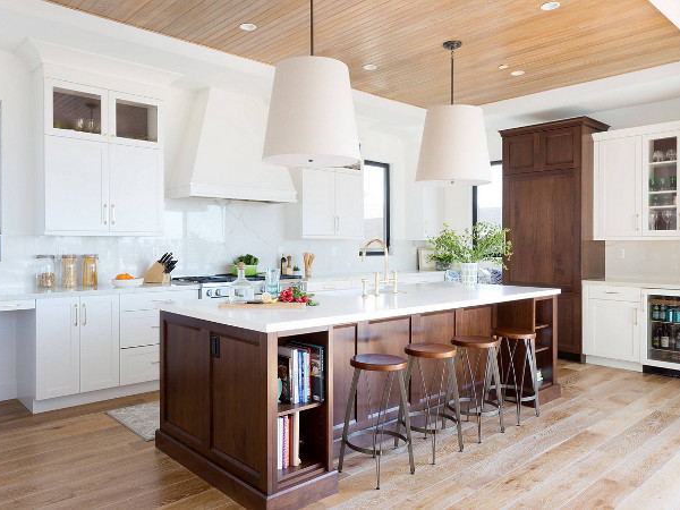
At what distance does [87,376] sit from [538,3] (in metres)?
4.30

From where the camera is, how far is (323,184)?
6.17m

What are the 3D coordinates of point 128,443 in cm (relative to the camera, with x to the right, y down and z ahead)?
(-134, 120, 341)

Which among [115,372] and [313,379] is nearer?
[313,379]

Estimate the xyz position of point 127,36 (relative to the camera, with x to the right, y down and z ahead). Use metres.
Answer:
(-1.58, -1.62, 3.99)

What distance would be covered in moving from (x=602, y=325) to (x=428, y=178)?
3.03m

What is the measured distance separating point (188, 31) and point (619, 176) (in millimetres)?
4470

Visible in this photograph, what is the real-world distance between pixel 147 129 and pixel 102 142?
1.45 ft

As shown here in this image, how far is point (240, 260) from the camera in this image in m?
5.69

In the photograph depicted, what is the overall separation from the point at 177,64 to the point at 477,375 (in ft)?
11.7

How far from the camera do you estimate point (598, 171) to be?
5.76 m

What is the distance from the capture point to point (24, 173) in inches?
175

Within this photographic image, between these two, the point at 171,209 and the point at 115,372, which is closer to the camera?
the point at 115,372

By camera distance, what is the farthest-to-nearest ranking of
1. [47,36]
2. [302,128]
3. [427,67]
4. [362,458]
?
[427,67]
[47,36]
[362,458]
[302,128]

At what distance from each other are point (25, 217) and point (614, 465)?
4.66 m

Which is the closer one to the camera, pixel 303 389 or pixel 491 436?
pixel 303 389

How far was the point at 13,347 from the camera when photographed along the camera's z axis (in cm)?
439

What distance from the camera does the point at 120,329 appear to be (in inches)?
172

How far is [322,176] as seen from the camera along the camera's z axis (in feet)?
20.2

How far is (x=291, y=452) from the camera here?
268cm

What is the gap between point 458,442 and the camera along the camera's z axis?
342 cm

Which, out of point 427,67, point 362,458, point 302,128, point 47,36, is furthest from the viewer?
point 427,67

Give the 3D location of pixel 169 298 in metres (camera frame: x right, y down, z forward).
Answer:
(-1.47, 0.38, 4.61)
